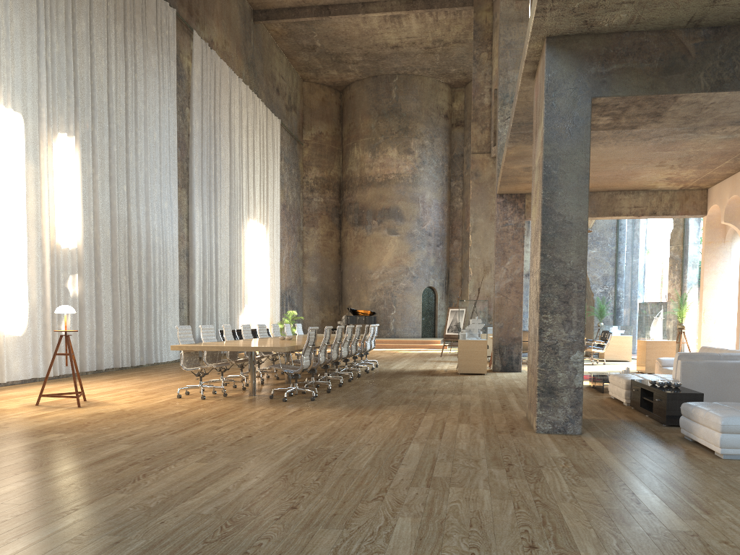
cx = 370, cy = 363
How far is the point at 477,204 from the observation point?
20.6 m

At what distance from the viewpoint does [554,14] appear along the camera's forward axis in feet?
18.6

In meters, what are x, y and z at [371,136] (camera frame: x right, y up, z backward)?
(0.08, 9.83, -27.48)

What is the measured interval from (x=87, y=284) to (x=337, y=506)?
10.2 meters

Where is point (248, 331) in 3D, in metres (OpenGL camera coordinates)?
(-2.27, 0.60, -11.82)

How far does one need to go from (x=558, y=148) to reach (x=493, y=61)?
16.0m

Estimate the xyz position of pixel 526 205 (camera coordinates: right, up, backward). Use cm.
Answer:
(336, 339, -1363)

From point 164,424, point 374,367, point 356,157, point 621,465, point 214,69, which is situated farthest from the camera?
point 356,157

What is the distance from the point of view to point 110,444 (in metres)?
5.67

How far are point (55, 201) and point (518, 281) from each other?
922 cm

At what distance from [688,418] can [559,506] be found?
2.85 metres

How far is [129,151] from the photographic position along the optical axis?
13.6m

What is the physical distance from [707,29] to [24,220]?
9970 mm

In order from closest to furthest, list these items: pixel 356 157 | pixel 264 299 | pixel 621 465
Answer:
1. pixel 621 465
2. pixel 264 299
3. pixel 356 157

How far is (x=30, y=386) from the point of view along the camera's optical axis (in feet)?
33.8

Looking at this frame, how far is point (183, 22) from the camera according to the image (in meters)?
16.4

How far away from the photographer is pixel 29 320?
10673 mm

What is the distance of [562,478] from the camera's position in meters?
4.55

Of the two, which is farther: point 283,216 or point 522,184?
point 283,216

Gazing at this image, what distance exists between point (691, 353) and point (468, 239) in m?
20.5

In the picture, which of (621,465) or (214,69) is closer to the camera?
(621,465)

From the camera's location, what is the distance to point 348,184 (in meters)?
28.6

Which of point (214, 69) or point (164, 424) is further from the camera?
point (214, 69)
